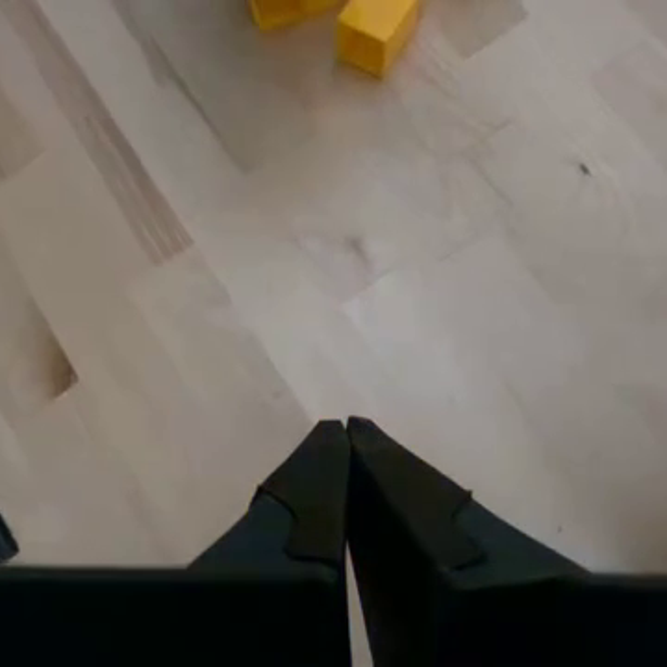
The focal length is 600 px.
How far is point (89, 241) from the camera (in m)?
0.344
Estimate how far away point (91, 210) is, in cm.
34.7
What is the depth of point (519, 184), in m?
0.326
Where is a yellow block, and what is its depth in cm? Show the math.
Pixel: (382, 30)
Edge pixels: (338, 38), (408, 38)
Span in pixels = 408 - 338 = 70 px
Real span ≈ 3.9 cm
Depth = focal length × real span / span in pixels = 600 × 3.9 / 70 = 33.4 cm
